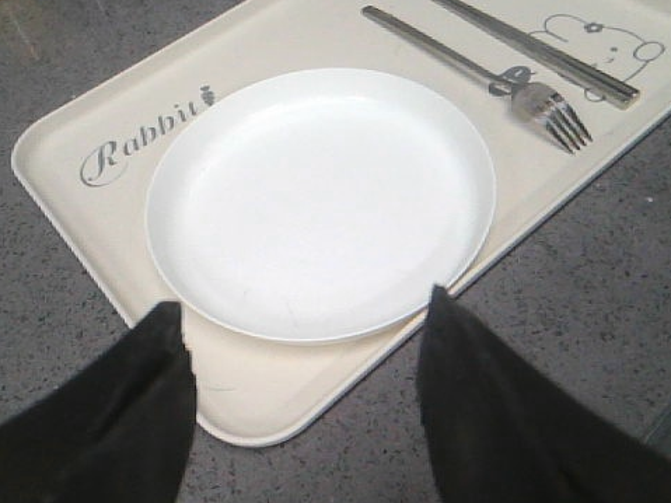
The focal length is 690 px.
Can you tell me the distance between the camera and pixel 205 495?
0.297m

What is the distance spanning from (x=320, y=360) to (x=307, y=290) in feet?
0.122

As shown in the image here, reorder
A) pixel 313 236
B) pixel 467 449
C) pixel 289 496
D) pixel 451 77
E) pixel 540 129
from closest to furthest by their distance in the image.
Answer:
pixel 467 449 < pixel 289 496 < pixel 313 236 < pixel 540 129 < pixel 451 77

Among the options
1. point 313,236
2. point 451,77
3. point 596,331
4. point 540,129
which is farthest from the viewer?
point 451,77

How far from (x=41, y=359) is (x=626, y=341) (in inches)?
10.86

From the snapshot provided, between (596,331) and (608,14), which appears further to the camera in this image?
(608,14)

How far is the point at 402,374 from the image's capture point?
0.317 meters

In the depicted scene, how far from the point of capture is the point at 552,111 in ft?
1.242

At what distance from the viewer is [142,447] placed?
9.0cm

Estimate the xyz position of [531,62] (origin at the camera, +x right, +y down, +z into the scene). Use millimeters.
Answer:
(121, -117, 423)

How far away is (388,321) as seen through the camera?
0.319 metres

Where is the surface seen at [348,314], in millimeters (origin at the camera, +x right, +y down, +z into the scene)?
(6, 30, 332)

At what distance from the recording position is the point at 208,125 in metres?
0.399

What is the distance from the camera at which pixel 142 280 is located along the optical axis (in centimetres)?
36.0

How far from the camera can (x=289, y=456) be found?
0.992 feet

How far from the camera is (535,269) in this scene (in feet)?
1.122

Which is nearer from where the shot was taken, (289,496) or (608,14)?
(289,496)

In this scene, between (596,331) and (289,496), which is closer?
(289,496)

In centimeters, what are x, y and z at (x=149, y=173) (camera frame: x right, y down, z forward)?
(-11.1, -4.7, 40.4)

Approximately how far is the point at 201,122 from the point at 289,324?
140mm

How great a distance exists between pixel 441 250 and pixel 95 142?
0.228m

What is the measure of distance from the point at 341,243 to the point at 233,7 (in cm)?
23.8

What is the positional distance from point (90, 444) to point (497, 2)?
17.79 inches
